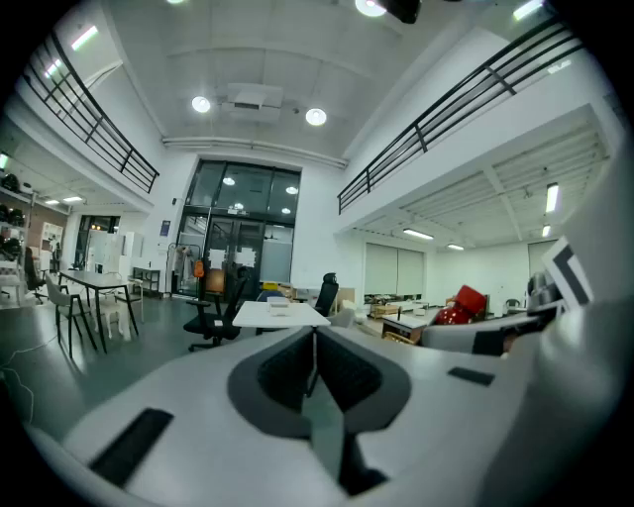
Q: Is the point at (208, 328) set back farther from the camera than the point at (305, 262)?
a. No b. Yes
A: a
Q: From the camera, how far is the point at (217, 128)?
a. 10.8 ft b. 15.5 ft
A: a
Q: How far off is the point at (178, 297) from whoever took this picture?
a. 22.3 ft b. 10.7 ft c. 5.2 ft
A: b
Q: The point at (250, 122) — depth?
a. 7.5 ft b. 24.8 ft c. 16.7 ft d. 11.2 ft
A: d
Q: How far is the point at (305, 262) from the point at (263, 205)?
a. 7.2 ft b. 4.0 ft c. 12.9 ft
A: a
